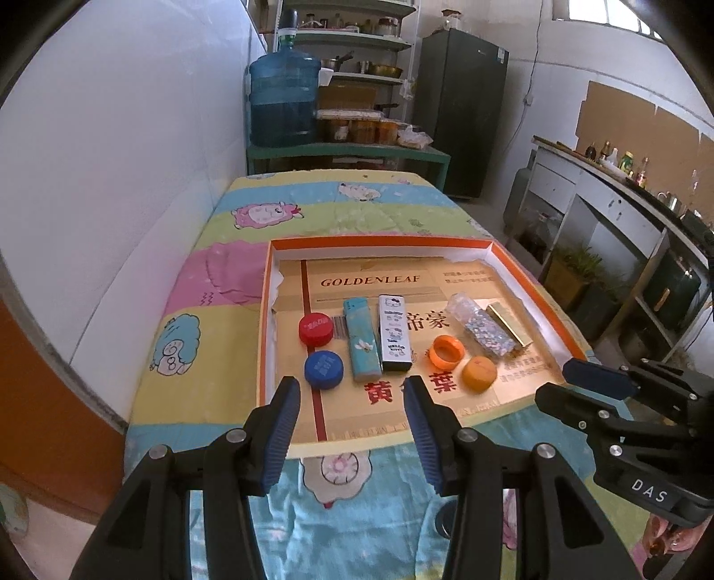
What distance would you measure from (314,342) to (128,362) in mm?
170

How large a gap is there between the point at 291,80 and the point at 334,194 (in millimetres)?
650

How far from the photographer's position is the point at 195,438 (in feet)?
0.522

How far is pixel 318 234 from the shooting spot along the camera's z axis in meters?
0.368

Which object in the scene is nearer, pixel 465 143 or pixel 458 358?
pixel 458 358

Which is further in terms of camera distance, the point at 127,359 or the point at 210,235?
the point at 210,235

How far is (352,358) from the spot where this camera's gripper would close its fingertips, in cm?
8.3

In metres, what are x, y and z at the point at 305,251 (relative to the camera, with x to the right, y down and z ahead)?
(-0.055, -0.071, 0.310)

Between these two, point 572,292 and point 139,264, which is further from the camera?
point 572,292

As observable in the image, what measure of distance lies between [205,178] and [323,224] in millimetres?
247

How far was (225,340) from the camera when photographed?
0.227 meters

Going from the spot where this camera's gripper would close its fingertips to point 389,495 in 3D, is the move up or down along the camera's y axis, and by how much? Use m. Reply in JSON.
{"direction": "down", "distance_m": 0.083}

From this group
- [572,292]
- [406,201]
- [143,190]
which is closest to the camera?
[143,190]

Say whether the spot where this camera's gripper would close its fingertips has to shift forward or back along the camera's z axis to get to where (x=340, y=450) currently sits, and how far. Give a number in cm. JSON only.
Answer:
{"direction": "forward", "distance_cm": 2.7}

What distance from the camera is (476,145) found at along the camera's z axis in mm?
1747

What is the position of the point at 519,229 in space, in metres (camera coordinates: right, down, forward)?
(0.996, -0.495, 1.370)

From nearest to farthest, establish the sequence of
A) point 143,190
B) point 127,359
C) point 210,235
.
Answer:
point 127,359 < point 143,190 < point 210,235

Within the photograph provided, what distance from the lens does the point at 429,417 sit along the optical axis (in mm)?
87

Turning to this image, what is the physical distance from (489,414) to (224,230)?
413mm

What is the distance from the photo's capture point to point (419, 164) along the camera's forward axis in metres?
1.978

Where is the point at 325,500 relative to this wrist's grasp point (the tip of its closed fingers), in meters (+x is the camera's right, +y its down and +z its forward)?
(-0.017, 0.083, 0.012)

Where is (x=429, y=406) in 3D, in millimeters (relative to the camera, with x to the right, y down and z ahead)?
(28, 34, 94)

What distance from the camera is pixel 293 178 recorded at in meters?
0.577

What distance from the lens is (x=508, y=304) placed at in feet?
0.964

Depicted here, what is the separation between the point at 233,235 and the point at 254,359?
9.04 inches

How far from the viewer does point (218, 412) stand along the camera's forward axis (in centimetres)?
17.8

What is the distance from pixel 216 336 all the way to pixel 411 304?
0.192 m
